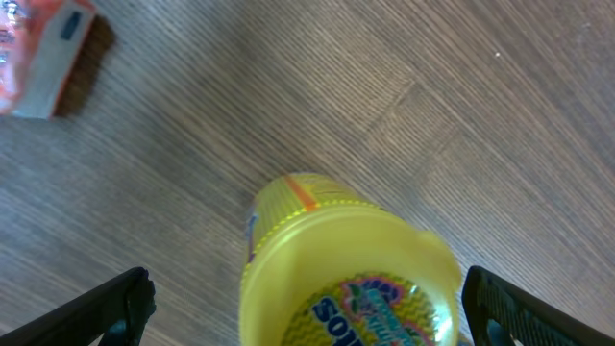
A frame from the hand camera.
the can distance (gripper tips) (cm): 3.1
